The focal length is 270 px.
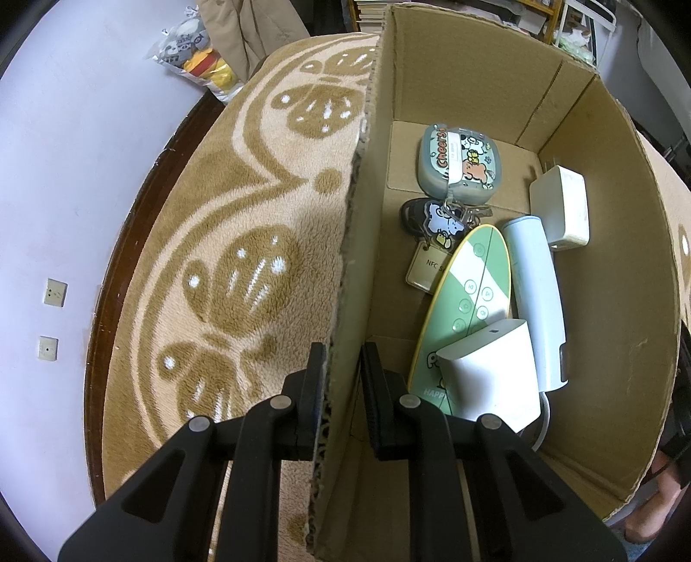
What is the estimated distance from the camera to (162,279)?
0.691 feet

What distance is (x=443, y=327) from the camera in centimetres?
14.1

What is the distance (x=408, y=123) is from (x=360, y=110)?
0.197 ft

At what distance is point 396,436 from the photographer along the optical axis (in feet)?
0.222

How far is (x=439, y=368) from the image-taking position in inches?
5.40

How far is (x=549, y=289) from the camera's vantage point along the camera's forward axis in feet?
0.402

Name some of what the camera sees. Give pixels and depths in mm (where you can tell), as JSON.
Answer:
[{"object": "cartoon-printed grey case", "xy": [459, 164], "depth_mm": 141}, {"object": "pale blue tube", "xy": [536, 293], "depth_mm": 126}, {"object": "bagged plush toy", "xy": [199, 56]}, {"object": "green surfboard-shaped remote", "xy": [466, 298], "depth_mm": 141}, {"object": "open cardboard box", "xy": [432, 77], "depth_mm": 130}]

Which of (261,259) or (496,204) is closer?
(496,204)

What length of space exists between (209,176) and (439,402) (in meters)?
0.276

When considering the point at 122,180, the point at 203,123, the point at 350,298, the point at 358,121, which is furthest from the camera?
the point at 203,123

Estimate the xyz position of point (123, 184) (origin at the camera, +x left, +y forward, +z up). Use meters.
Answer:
(0.770, 0.657, 0.343)

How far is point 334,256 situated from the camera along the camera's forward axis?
7.12 inches

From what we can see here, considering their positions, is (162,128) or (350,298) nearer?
(350,298)

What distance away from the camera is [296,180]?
0.673ft

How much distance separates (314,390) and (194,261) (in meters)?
0.178

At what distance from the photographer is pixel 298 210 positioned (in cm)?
19.7

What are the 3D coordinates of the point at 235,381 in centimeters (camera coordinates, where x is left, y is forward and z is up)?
(7.7, 17.3, -7.2)

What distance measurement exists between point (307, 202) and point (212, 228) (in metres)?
0.089
